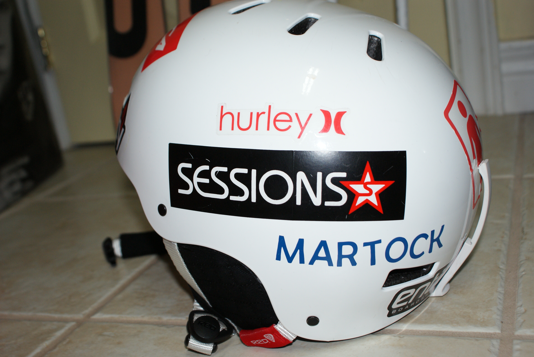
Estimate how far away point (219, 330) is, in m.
0.432
